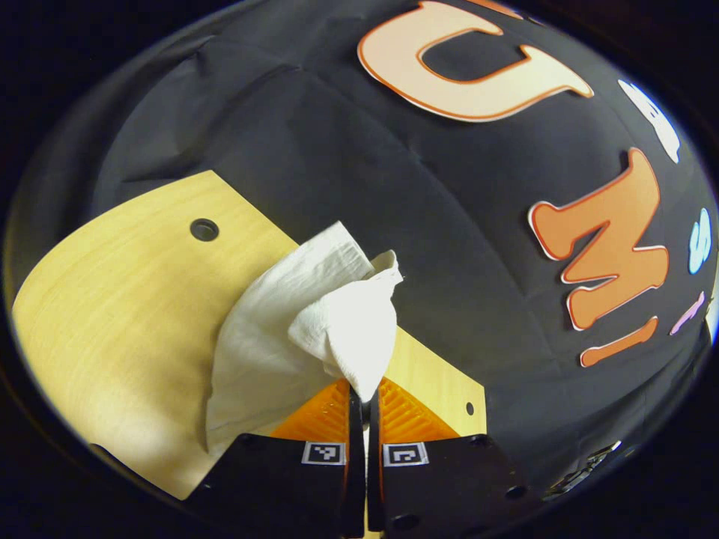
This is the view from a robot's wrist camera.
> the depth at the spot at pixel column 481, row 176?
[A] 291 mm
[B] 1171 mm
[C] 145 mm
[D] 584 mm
[A] 291 mm
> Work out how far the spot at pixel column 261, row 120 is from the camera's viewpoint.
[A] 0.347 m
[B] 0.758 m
[A] 0.347 m
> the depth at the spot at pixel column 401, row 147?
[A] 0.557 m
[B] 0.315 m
[B] 0.315 m
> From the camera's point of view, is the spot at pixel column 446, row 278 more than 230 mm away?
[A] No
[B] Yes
[B] Yes
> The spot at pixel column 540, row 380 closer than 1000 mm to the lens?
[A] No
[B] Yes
[B] Yes
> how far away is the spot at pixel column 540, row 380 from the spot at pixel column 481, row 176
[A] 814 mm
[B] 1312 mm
[A] 814 mm
